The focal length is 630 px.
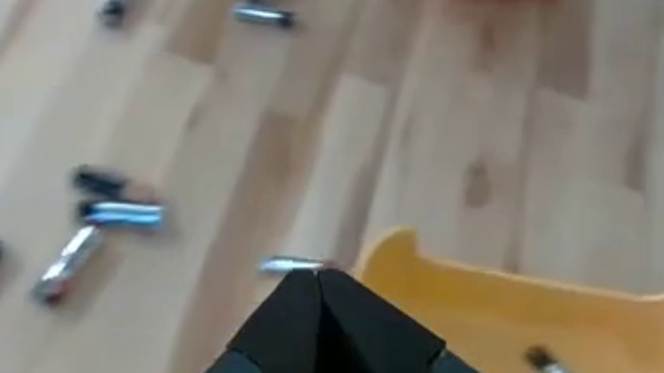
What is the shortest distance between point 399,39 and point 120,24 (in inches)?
8.00

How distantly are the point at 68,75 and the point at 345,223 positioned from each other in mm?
209

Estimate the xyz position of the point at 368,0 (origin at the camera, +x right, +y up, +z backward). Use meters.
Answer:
(0.027, 0.142, -0.482)

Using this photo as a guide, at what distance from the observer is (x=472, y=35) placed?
0.486 m

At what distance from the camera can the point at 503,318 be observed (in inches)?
15.08

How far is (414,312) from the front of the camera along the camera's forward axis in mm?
376

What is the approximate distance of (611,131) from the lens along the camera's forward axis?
0.469 metres

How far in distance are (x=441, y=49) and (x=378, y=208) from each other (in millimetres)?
145

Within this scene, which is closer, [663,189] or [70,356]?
[70,356]

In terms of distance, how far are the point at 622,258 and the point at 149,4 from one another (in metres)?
0.366

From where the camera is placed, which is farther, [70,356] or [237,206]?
[237,206]

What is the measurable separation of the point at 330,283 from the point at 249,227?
0.286 meters

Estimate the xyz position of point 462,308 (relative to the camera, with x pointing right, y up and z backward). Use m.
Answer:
(0.077, -0.073, -0.380)

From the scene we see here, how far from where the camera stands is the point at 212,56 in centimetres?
43.2

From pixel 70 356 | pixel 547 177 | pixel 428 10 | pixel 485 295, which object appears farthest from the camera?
pixel 428 10

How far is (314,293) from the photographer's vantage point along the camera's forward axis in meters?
0.093

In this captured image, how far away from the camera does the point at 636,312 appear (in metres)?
0.363

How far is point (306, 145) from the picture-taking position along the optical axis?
41.5cm

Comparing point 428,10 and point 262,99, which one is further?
point 428,10

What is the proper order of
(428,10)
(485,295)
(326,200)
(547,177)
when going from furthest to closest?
(428,10)
(547,177)
(326,200)
(485,295)

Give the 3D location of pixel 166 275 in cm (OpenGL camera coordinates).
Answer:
(-9.7, -5.2, -35.7)

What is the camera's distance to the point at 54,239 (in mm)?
353

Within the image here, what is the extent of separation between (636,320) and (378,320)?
1.093 ft
